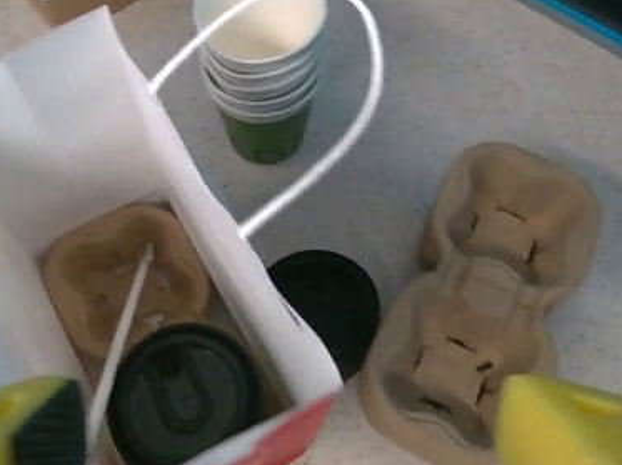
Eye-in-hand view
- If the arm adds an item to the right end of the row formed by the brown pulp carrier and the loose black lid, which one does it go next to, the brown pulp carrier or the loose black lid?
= the loose black lid
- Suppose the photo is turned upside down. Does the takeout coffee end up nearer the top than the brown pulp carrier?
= yes
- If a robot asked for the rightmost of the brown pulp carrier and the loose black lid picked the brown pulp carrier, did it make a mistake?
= yes
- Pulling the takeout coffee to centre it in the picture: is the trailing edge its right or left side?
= left
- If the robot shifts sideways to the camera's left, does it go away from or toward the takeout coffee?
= toward
